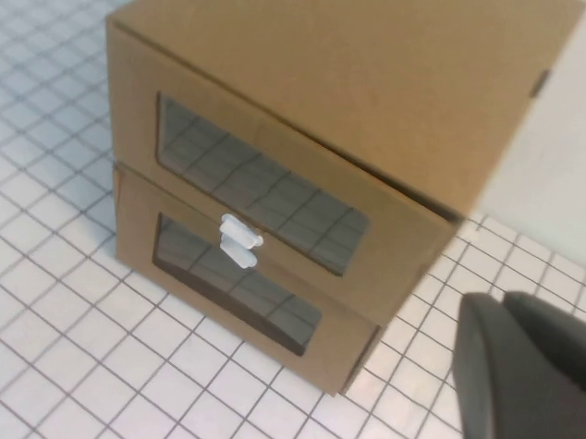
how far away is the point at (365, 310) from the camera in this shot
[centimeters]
43.8
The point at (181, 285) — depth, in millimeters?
575
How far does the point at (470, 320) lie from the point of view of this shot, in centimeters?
10.4
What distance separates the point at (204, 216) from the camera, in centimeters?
48.1
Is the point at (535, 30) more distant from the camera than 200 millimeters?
Yes.
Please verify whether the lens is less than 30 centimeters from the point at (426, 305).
No.
